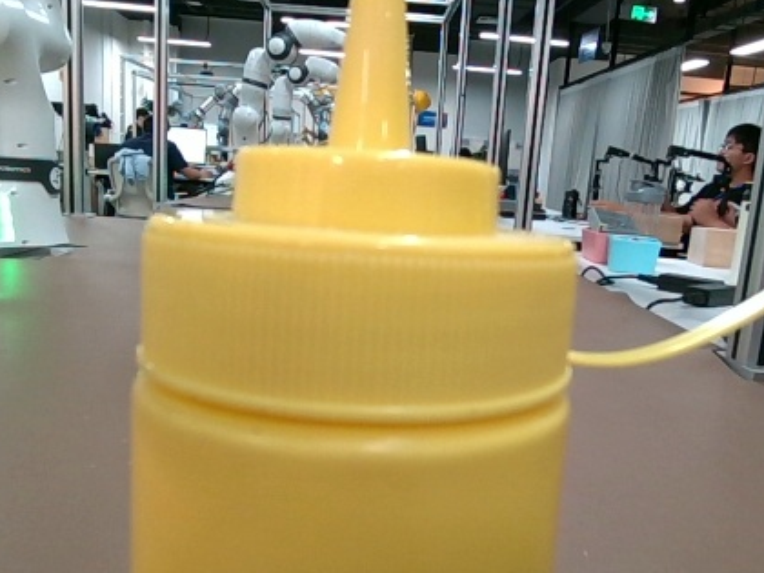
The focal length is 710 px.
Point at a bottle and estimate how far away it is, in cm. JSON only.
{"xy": [353, 444], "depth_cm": 7.4}
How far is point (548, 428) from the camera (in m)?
0.085
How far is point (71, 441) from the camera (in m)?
0.419
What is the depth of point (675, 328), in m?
0.904
